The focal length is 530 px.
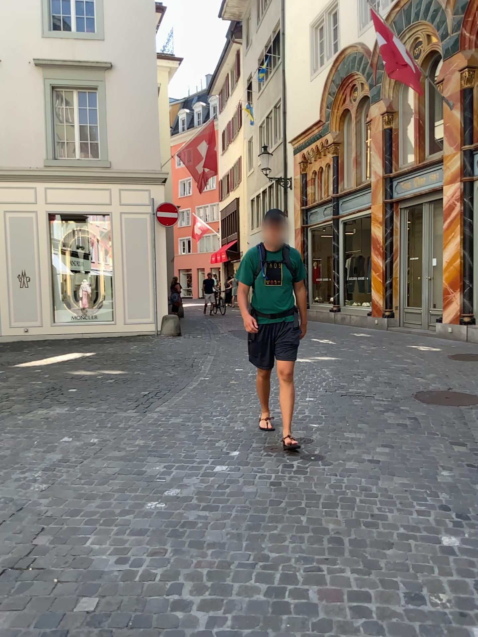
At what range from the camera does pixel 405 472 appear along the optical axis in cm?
357

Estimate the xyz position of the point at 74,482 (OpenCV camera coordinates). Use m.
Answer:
(-1.10, 1.10, 3.53)

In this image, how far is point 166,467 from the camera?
375cm

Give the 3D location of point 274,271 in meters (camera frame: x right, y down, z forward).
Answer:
(0.27, -0.36, 4.24)

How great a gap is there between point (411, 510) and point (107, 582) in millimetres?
1685

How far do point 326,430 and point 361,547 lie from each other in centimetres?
194

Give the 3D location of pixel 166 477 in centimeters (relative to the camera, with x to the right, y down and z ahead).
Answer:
(-49, 108, 356)

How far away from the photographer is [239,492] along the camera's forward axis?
326cm

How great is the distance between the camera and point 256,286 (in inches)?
168

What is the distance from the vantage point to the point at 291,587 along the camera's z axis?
225 centimetres

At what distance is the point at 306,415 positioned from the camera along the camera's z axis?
4.95 metres

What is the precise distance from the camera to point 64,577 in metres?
2.41

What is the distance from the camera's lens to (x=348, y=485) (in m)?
3.36

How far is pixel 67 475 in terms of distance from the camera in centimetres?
367

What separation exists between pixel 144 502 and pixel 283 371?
157 centimetres

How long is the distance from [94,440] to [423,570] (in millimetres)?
2888
